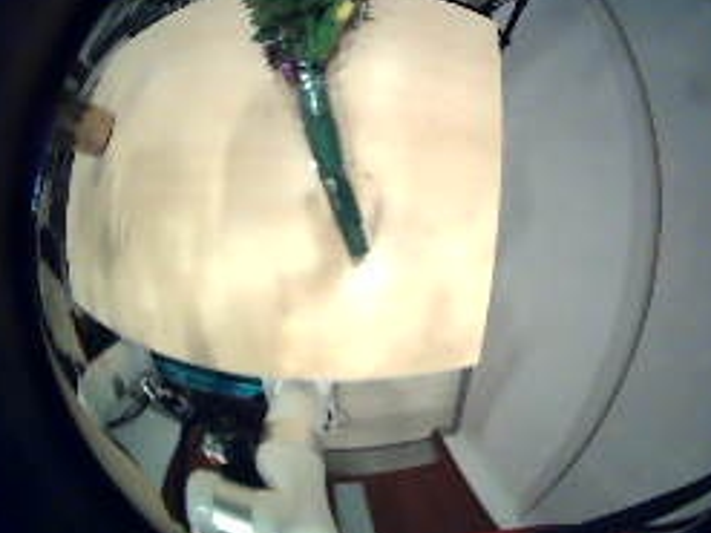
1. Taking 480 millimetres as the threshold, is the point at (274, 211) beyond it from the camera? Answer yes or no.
No.
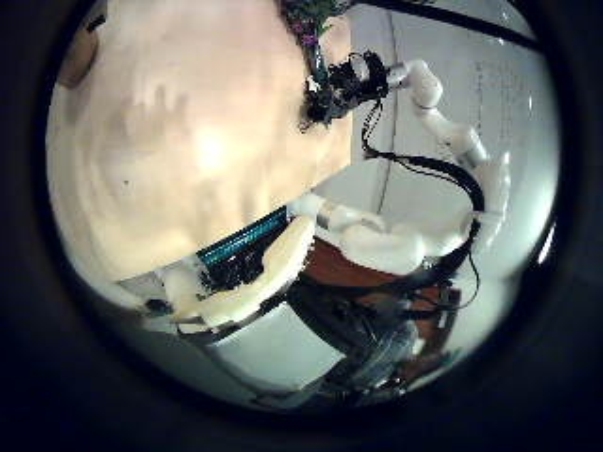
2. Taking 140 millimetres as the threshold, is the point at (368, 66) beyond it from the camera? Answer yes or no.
Yes.
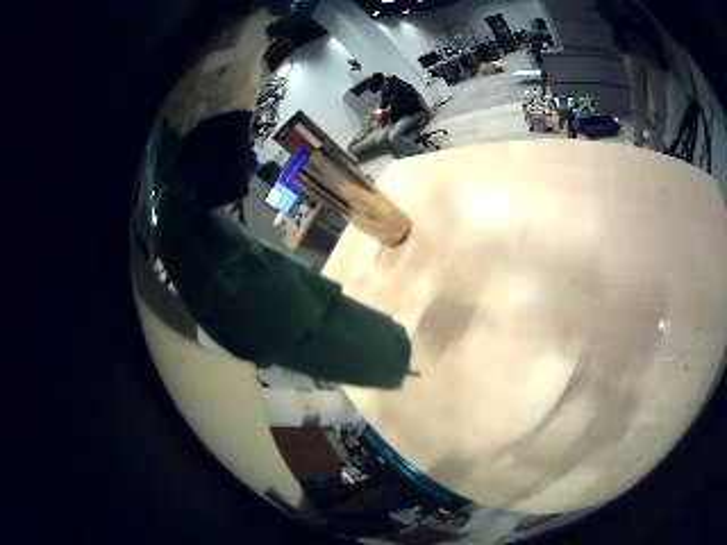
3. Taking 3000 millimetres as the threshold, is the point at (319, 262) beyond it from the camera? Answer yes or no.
No.
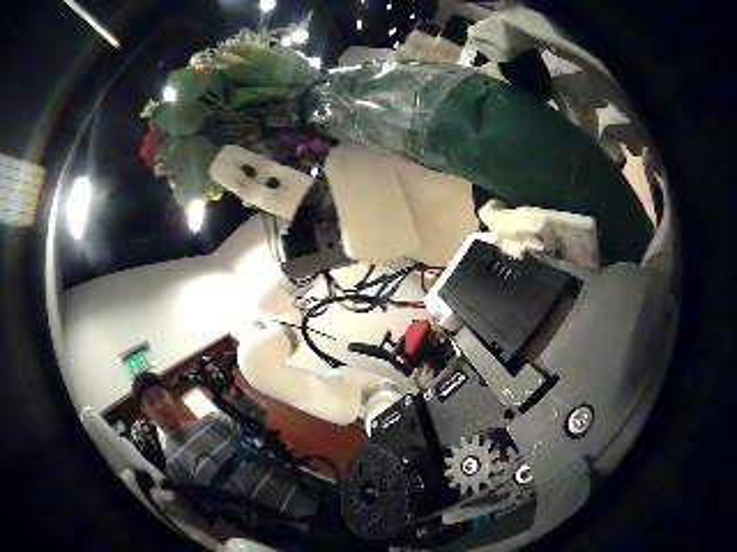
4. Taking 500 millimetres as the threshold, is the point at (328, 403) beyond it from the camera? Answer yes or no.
No.
